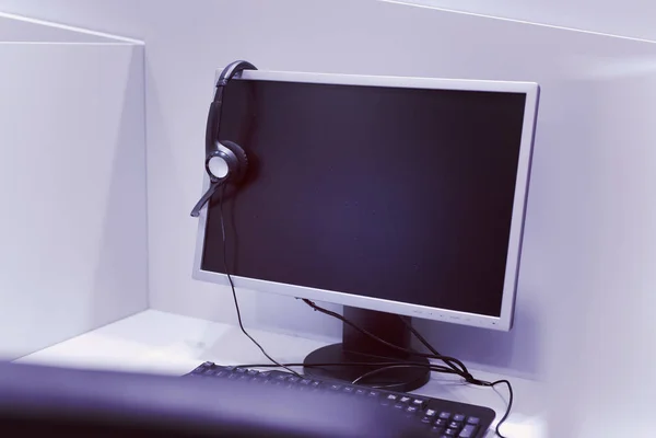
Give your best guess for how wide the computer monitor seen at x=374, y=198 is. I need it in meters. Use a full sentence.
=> The width of the computer monitor seen at x=374, y=198 is 0.45 m.
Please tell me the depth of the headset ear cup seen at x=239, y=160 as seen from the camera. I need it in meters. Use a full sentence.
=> From the viewpoint of this photo, the headset ear cup seen at x=239, y=160 is 1.76 m away.
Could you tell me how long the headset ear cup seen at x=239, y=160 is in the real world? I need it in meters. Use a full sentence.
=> Lengthwise, the headset ear cup seen at x=239, y=160 comes in at around 0.06 m.
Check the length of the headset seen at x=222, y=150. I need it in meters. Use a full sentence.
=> The real-world length of the headset seen at x=222, y=150 comes to approximately 0.23 m.
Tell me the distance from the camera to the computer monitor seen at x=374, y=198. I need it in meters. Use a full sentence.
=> Relative to the camera, the computer monitor seen at x=374, y=198 sits at a depth of 1.70 m.
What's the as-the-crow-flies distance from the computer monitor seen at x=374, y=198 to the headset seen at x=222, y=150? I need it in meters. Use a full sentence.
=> The segment joining the computer monitor seen at x=374, y=198 and the headset seen at x=222, y=150 has a length of 0.23 m.
